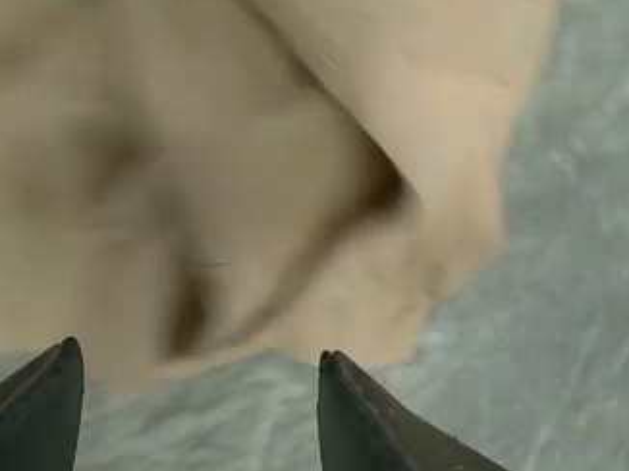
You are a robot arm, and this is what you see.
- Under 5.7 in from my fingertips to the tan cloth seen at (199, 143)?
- Yes.
